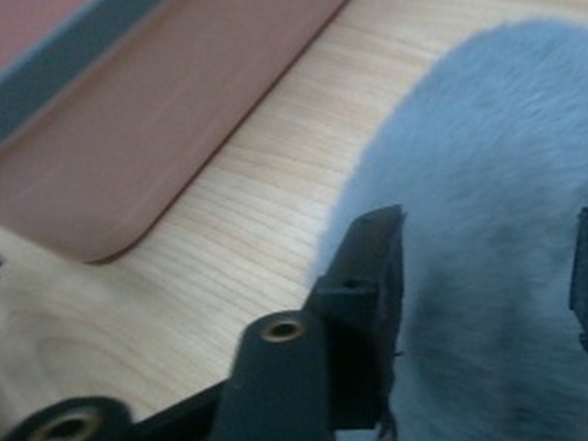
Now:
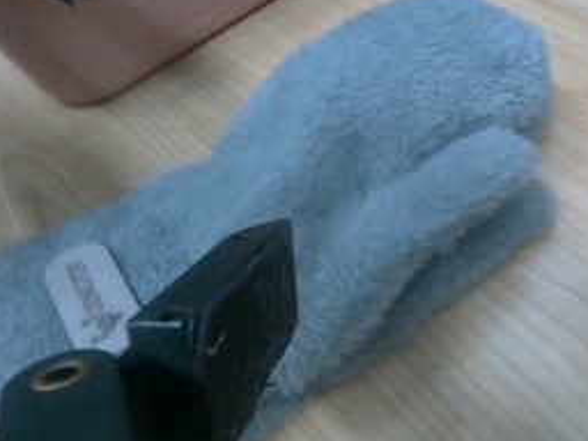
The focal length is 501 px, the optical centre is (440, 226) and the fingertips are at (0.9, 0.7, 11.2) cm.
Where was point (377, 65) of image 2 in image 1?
[492, 133]
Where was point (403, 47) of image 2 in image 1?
[507, 102]
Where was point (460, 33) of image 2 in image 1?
[557, 66]
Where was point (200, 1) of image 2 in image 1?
[207, 107]
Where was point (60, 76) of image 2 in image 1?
[79, 237]
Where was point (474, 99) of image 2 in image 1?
out of view
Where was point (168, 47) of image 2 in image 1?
[186, 165]
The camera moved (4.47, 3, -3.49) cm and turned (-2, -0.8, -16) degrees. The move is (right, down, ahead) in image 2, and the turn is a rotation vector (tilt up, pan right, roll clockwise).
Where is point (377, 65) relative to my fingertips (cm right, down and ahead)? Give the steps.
In image 1: (492, 133)
Lens distortion: small
With the camera's turn undone = (492, 133) rotated by (2, 0.8, 16) degrees = (526, 134)
Parallax in x = 526 - 377 = 149 px
Pixels from centre = 526 - 440 = 86 px
Depth = (focal length × move right - pixels from centre × move ahead) / parallax = (501 × 4.47 - 86 × (-3.49)) / 149 = (2239.47 - (-300.14)) / 149 = 2539.61 / 149 = 17.0 cm
Right of the camera = (x - centre x) × depth / focal length = (377 - 440) × 17.0 / 501 = -2.1 cm
Down from the camera = (y - centre y) × depth / focal length = (65 - 226) × 17.0 / 501 = -5.5 cm
Offset = (right, down, depth) - fingertips = (-2.1, -5.5, 17.0) - (0.9, 0.7, 11.2) = (-3.0, -6.2, 5.8) cm
If I closed now, would that point be between the fingertips? no
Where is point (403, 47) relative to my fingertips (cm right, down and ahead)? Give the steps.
In image 1: (507, 102)
Lens distortion: small
With the camera's turn undone = (507, 102) rotated by (2, 0.8, 16) degrees = (549, 108)
Parallax in x = 549 - 403 = 146 px
Pixels from centre = 549 - 440 = 109 px
Depth = (focal length × move right - pixels from centre × move ahead) / parallax = (501 × 4.47 - 109 × (-3.49)) / 146 = (2239.47 - (-380.41)) / 146 = 2619.88 / 146 = 17.9 cm
Right of the camera = (x - centre x) × depth / focal length = (403 - 440) × 17.9 / 501 = -1.3 cm
Down from the camera = (y - centre y) × depth / focal length = (47 - 226) × 17.9 / 501 = -6.4 cm
Offset = (right, down, depth) - fingertips = (-1.3, -6.4, 17.9) - (0.9, 0.7, 11.2) = (-2.2, -7.1, 6.7) cm
If I closed now, would that point be between the fingertips? no
